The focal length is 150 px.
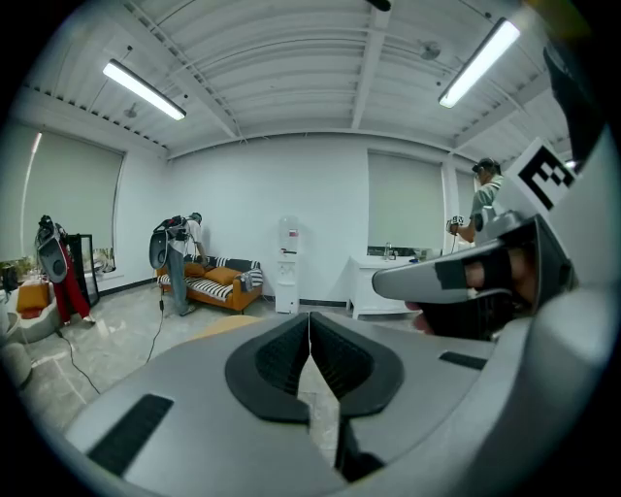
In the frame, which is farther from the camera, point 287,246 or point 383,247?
point 383,247

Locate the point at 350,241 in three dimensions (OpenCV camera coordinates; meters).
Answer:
(0.585, -0.035, 2.031)

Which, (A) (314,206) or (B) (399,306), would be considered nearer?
(B) (399,306)

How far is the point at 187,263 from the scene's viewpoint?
6.569 feet

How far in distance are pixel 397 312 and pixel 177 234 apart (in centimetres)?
278.4

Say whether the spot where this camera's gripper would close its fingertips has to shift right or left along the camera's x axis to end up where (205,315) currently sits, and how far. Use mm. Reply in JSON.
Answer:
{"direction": "left", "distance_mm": 1323}

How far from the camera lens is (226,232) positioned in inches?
85.60

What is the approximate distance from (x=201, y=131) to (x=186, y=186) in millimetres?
1057

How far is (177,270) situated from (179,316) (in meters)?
0.611

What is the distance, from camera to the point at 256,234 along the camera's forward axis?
84.02 inches

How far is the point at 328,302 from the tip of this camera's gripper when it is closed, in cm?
216.9

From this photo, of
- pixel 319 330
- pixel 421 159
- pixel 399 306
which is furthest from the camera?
pixel 421 159

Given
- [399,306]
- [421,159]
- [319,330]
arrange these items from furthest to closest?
1. [421,159]
2. [399,306]
3. [319,330]

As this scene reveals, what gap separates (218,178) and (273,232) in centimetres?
139.2

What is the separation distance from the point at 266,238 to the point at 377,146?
2261 mm

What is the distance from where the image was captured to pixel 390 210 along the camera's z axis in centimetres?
205.5

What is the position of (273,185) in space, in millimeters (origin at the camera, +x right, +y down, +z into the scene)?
(-544, -867, 2078)

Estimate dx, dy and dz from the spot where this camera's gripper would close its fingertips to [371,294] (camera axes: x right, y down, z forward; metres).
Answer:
(0.714, 0.544, 1.480)

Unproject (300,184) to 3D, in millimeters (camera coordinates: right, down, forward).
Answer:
(-134, -858, 2047)

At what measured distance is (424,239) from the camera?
204.9 centimetres

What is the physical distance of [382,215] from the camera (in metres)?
2.066

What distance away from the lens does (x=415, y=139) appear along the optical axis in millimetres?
1696

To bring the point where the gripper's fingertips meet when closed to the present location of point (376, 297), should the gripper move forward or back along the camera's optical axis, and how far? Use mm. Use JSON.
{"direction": "forward", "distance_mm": 1474}

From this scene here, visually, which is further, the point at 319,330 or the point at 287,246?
the point at 287,246

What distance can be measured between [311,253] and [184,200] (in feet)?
8.465

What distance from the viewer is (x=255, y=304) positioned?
2010 millimetres

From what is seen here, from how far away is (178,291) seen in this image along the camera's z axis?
4.425 feet
